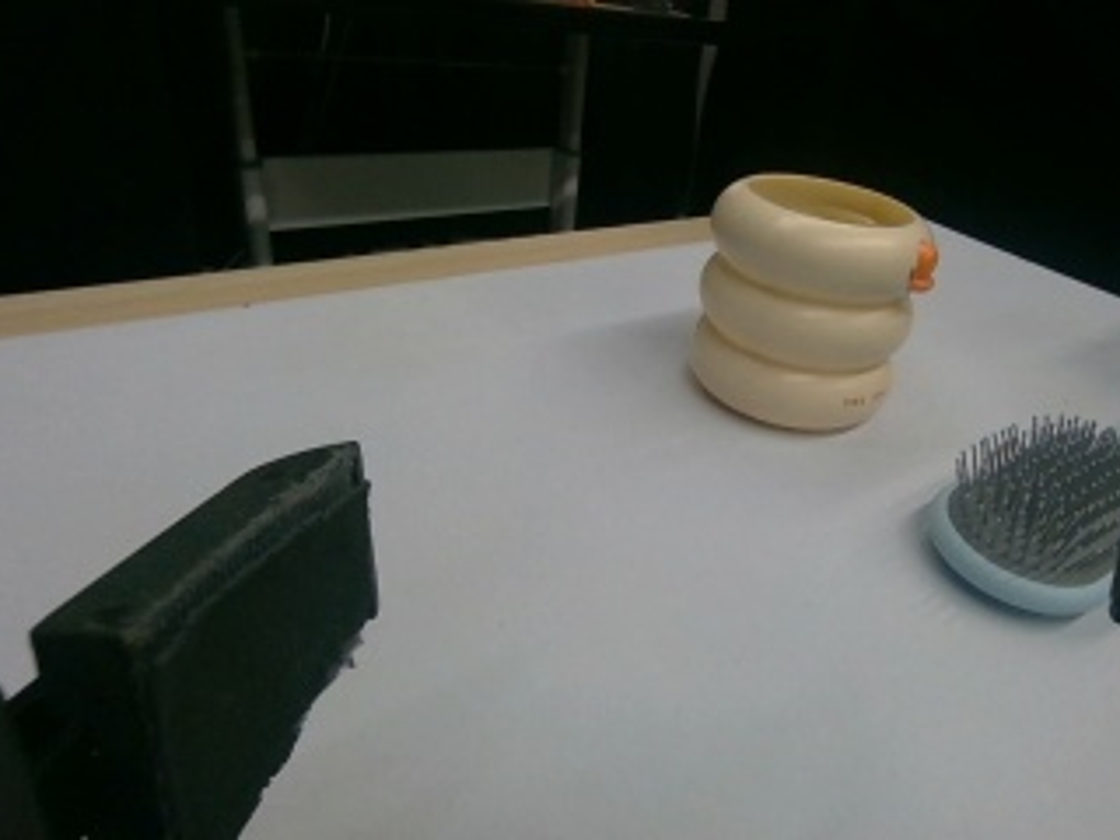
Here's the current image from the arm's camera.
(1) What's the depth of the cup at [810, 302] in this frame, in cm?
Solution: The camera is 32.4 centimetres from the cup at [810, 302].
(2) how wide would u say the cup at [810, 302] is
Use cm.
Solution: About 9.5 centimetres across.
